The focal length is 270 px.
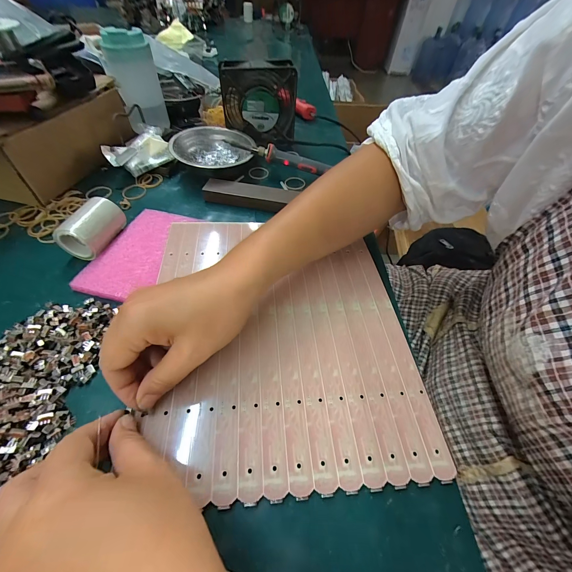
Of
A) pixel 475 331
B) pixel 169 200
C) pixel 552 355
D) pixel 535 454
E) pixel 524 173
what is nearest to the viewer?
pixel 552 355

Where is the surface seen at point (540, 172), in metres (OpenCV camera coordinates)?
(0.195, -0.087, 0.208)

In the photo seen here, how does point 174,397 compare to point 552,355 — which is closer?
point 552,355

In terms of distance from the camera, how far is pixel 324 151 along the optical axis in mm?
497

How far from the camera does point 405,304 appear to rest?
1.269 feet

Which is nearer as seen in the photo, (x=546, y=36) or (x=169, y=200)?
(x=546, y=36)

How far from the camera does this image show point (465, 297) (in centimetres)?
33.5

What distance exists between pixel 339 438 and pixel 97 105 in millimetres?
528

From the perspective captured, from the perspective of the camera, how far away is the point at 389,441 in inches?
8.00

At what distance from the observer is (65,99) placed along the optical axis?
1.234 feet

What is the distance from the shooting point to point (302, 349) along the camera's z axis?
9.59 inches

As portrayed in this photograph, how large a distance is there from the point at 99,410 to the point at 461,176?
1.188ft

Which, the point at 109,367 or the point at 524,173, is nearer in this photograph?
the point at 109,367

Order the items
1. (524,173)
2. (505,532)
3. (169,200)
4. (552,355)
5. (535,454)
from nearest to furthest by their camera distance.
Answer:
(552,355) → (535,454) → (524,173) → (505,532) → (169,200)

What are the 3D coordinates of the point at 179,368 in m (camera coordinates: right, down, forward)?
(-0.074, 0.057, 0.188)

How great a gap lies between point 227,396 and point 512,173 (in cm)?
28.9

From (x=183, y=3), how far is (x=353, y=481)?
65.36 inches

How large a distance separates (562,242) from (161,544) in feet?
0.942

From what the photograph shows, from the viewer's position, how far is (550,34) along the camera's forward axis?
0.167 metres

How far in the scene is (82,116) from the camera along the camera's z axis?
0.379 m

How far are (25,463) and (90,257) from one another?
0.667 ft

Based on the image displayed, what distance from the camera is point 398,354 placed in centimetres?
24.6

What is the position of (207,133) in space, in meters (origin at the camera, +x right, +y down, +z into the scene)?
(-0.131, -0.255, 0.454)
